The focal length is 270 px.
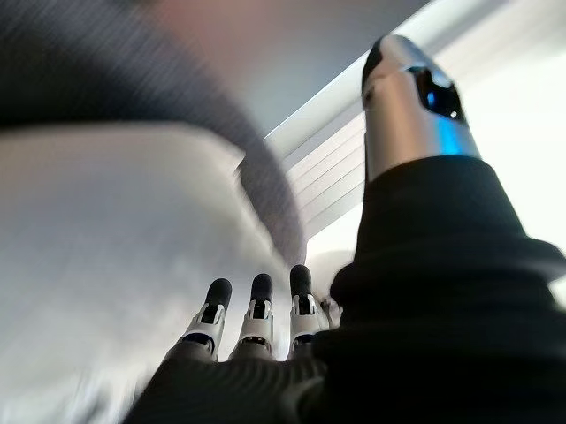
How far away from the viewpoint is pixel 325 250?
5.746 feet

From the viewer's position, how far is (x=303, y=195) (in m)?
1.64
